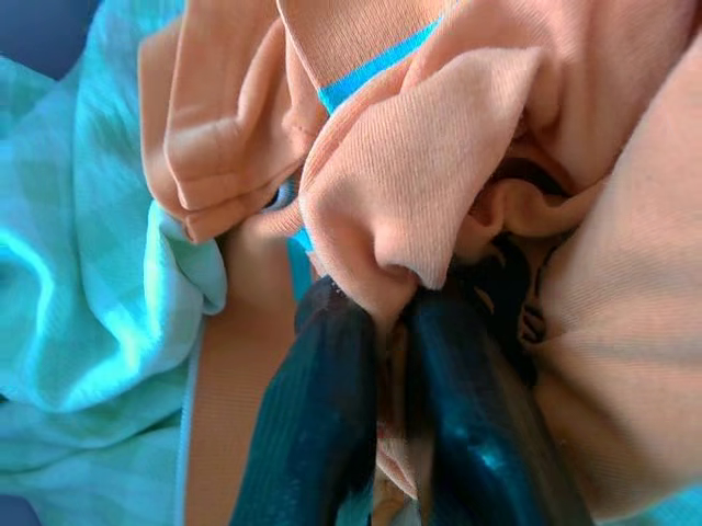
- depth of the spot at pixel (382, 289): 7cm.
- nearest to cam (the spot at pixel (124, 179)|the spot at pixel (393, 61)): The spot at pixel (393, 61).
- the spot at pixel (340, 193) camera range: 7cm.
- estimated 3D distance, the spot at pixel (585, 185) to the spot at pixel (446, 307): 3cm.
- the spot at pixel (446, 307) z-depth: 7cm.
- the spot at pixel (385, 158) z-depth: 6cm.
